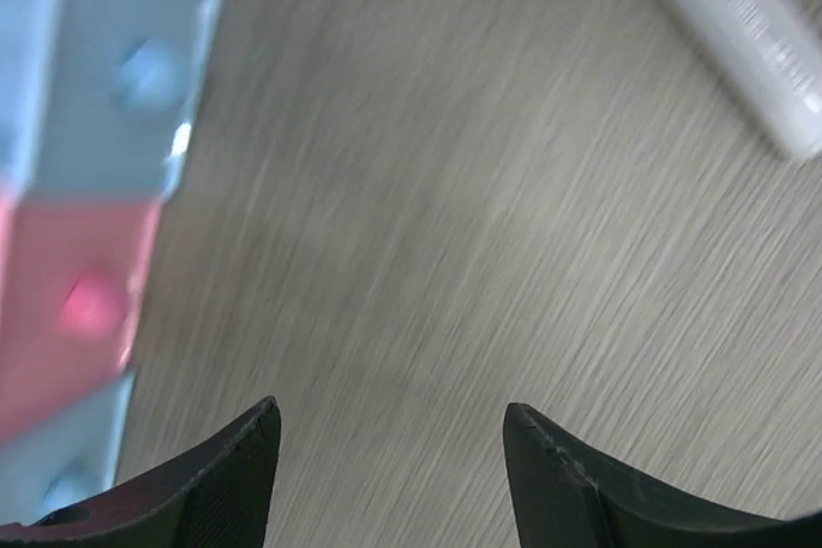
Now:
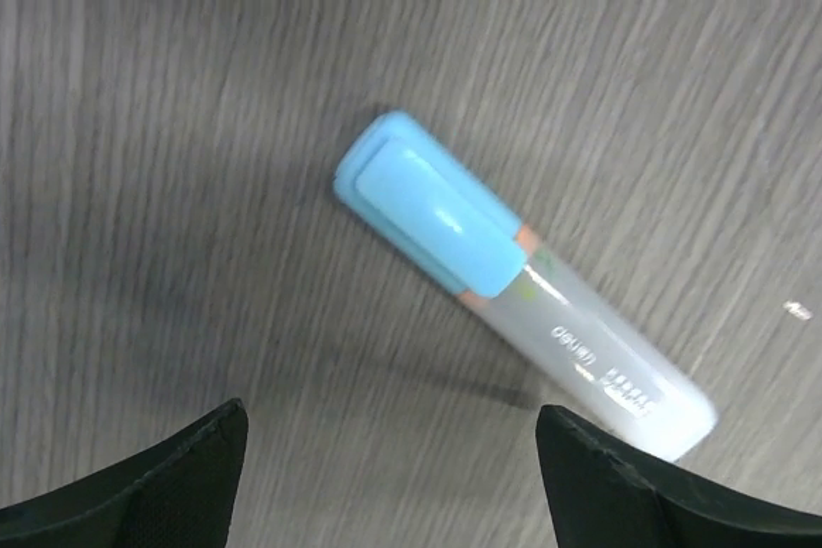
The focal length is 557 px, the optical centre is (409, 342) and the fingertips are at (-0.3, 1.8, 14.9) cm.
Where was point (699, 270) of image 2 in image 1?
out of view
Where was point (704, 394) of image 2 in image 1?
out of view
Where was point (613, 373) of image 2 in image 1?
[783, 42]
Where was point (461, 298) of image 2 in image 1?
out of view
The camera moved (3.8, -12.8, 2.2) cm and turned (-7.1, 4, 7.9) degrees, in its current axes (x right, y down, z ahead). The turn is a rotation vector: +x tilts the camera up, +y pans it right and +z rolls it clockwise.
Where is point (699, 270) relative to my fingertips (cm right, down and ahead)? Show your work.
Match in image 1: out of view, so can't triangulate
Depth ≈ 14.4 cm
Right of the camera = (x - centre x) * depth / focal length = (699 - 409) * 14.4 / 557 = 7.5 cm
Down from the camera = (y - centre y) * depth / focal length = (270 - 342) * 14.4 / 557 = -1.9 cm
From the fingertips = (right, down, depth) - fingertips = (7.5, -1.9, 14.4) - (-0.3, 1.8, 14.9) = (7.8, -3.7, -0.5) cm
If I closed now, would that point be between the fingertips? no
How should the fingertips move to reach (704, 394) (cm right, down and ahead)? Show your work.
Match in image 1: out of view, so can't triangulate
Depth ≈ 14.7 cm
Right of the camera = (x - centre x) * depth / focal length = (704 - 409) * 14.7 / 557 = 7.8 cm
Down from the camera = (y - centre y) * depth / focal length = (394 - 342) * 14.7 / 557 = 1.4 cm
From the fingertips = (right, down, depth) - fingertips = (7.8, 1.4, 14.7) - (-0.3, 1.8, 14.9) = (8.1, -0.4, -0.2) cm
If I closed now, would that point be between the fingertips? no
